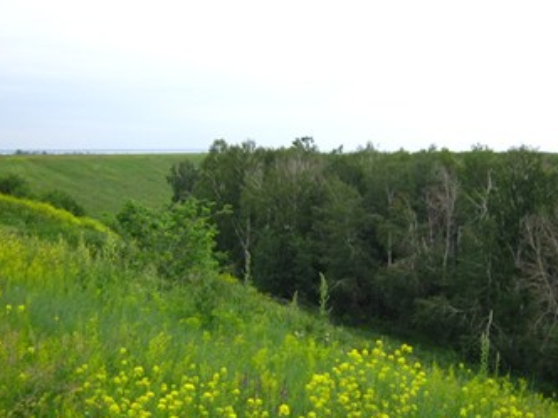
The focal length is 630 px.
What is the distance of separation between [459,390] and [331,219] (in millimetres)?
39699

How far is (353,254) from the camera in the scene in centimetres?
4457

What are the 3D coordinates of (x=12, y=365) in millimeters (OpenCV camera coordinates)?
(-1807, 1061, 4266)

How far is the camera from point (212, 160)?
209ft

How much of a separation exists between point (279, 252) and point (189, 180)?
74.7 ft

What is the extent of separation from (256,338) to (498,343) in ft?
94.1

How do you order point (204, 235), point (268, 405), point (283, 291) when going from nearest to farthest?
point (268, 405) < point (204, 235) < point (283, 291)

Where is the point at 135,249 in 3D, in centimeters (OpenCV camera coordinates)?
(-271, 76, 1189)

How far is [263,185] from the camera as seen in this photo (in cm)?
5258

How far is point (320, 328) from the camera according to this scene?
8916mm

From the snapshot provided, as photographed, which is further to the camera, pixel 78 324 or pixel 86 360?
pixel 78 324

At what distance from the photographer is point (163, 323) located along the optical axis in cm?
688

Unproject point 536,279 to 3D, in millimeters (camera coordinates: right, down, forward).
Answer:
(13581, 3731, 33694)

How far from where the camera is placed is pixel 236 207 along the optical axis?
187ft

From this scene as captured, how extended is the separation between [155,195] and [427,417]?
73.7 m

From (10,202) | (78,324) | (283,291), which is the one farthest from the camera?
(283,291)

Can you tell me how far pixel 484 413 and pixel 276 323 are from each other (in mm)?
3869

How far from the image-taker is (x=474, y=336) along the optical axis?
1265 inches

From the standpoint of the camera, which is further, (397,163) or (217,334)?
(397,163)

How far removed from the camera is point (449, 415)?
18.1 ft

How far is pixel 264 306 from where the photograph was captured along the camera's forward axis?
10823mm

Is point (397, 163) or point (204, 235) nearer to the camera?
point (204, 235)

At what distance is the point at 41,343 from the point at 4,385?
95 centimetres
